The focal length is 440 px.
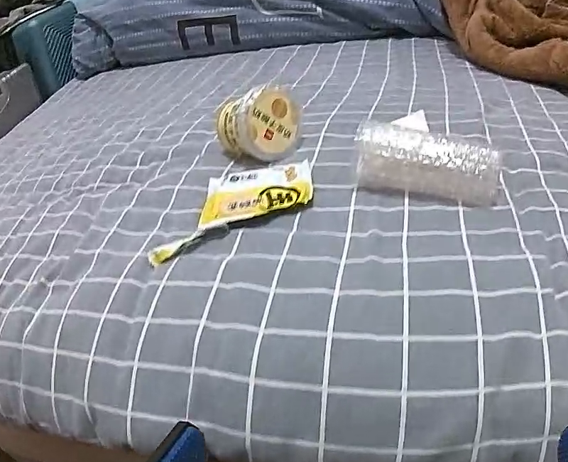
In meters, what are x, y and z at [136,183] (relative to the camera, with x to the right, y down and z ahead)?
(-0.184, -0.062, 0.521)

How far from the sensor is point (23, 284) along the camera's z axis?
0.416 metres

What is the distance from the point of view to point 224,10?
0.941m

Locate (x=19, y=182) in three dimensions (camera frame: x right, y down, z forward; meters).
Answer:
(-0.452, -0.100, 0.642)

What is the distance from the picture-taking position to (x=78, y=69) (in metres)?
1.113

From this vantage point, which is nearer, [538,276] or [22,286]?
[538,276]

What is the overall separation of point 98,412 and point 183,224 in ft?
0.651

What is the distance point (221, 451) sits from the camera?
0.900ft

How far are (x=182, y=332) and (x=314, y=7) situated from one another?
819 millimetres

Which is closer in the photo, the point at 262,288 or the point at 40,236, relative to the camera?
the point at 262,288

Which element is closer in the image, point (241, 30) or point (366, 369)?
point (366, 369)

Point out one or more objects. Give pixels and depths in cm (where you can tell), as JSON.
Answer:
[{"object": "yellow wrapper", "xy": [259, 195], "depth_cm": 42.9}, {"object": "yellow cup", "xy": [263, 122], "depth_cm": 47.2}, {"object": "clear plastic package", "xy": [429, 165]}, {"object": "small torn yellow strip", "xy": [184, 246], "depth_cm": 39.7}]

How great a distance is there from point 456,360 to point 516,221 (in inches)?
6.46

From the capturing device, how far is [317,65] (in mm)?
818

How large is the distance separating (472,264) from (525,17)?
0.611 meters

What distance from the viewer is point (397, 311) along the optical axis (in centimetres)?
28.6

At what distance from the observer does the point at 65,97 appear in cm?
103.6

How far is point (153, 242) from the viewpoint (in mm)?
417
